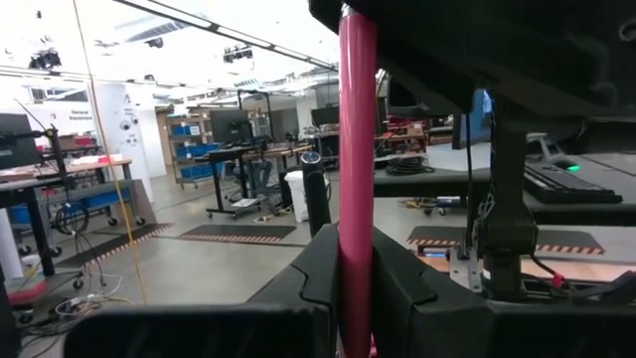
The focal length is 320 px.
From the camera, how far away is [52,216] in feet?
9.877

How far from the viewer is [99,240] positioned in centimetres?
376.9

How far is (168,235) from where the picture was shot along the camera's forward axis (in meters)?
3.827

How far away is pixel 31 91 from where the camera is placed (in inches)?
176.85

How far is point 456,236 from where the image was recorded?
9.579 feet

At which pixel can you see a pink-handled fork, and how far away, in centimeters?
[357,149], 8.1 centimeters

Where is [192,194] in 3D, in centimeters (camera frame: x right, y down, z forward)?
(-224.3, 21.8, 560.2)

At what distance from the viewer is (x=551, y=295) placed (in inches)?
19.64

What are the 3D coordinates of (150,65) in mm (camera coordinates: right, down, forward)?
(-2683, -1838, 5027)

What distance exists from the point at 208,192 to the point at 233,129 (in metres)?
1.920

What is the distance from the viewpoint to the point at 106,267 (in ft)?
10.030

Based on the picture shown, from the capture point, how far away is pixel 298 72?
5734 mm

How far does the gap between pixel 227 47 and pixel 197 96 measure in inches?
38.91

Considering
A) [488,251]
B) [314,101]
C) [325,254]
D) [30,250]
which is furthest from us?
[314,101]

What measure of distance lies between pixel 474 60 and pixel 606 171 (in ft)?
4.249

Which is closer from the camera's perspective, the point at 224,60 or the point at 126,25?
the point at 126,25

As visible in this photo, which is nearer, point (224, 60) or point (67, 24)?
point (67, 24)

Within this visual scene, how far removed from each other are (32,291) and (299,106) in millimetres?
4457
